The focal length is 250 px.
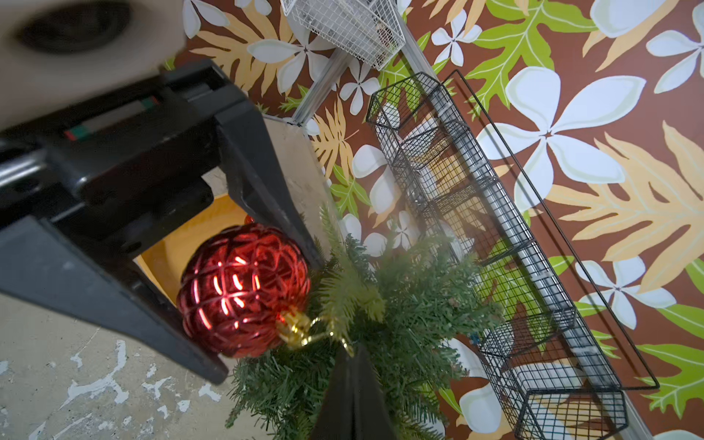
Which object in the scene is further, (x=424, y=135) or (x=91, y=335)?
(x=424, y=135)

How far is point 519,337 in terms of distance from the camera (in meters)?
0.468

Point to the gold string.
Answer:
[327, 333]

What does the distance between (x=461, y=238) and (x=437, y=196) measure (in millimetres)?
99

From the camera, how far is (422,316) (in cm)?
20.2

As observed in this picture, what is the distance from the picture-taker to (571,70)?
15.50 inches

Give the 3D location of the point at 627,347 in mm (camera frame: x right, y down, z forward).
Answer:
(418, 181, 372)

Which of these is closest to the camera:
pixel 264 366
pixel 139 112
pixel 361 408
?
pixel 361 408

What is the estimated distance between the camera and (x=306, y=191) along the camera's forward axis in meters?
0.700

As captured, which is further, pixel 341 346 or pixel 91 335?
pixel 91 335

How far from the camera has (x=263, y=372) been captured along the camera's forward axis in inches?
8.51

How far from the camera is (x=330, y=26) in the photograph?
453 mm

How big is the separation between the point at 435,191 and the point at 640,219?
0.309m

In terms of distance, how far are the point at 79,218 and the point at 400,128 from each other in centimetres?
60.1

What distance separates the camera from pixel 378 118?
649mm

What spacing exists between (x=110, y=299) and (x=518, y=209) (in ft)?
1.682

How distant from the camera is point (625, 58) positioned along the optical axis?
1.159 ft

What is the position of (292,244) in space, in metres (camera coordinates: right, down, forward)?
(-0.027, 0.011, 0.115)
